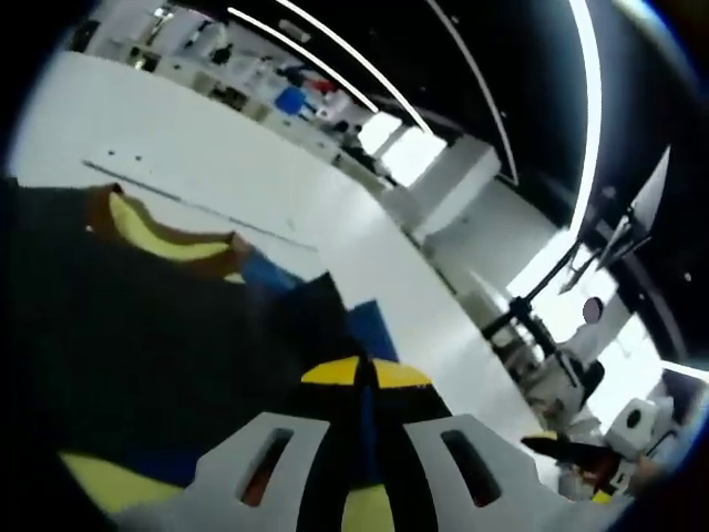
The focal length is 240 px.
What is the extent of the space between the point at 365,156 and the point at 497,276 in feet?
10.538

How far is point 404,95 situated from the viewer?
4.328 metres

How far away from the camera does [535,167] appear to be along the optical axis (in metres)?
2.928

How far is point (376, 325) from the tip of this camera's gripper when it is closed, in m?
0.064

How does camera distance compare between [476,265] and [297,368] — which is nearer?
[297,368]

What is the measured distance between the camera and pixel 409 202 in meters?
2.445

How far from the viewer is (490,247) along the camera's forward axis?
161.67 inches

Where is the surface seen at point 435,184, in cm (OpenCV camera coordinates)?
(131.8, -136.7, 401.5)

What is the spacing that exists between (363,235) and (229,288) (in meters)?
0.334

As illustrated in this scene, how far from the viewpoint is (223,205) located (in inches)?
7.83

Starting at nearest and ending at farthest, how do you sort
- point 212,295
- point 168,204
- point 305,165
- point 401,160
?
point 212,295 → point 168,204 → point 305,165 → point 401,160

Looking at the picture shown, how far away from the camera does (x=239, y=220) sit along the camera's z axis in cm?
20.4

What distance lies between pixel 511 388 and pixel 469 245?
4425 millimetres

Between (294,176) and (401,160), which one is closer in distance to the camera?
(294,176)

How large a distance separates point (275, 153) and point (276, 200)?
0.255 metres

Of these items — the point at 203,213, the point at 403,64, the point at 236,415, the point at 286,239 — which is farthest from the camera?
the point at 403,64

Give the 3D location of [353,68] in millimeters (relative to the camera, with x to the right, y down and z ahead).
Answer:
(-259, -4966, 4618)

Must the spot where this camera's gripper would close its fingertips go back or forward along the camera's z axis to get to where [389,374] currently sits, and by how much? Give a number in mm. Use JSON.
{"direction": "back", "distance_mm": 33}

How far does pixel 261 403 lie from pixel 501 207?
5.093 metres

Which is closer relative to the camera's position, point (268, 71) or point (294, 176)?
point (294, 176)

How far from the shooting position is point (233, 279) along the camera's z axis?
13.8cm

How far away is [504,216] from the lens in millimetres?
4064

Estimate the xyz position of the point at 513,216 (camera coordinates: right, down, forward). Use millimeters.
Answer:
(2977, -847, 3944)

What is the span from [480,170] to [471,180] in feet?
0.884

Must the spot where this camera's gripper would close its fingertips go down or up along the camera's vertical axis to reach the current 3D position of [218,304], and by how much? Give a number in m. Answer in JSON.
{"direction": "up", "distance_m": 0.023}

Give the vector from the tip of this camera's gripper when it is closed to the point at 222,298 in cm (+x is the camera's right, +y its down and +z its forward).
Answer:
(-8.5, -2.6, 0.0)

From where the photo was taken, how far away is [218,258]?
0.455ft
